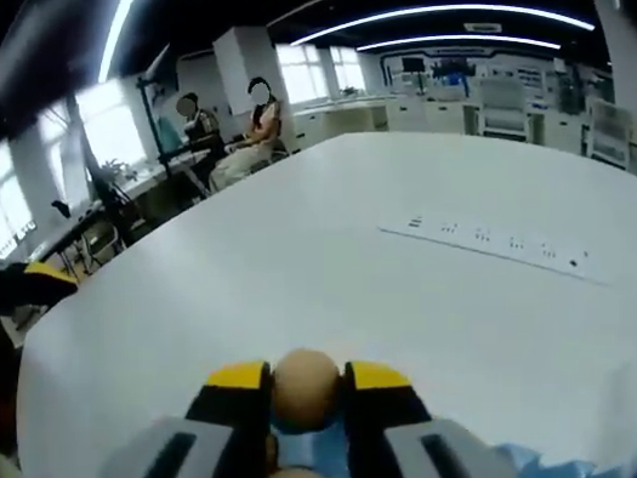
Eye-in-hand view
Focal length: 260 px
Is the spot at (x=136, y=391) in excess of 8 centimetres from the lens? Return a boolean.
True
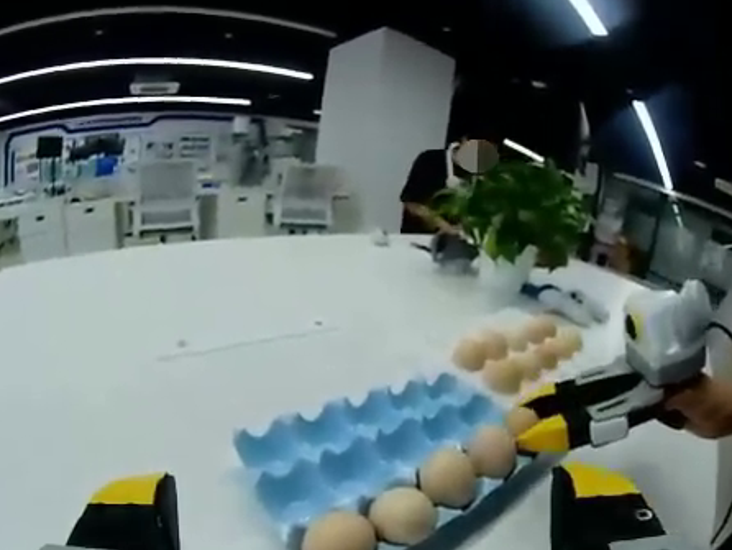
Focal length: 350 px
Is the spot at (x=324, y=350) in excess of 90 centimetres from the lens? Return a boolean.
False
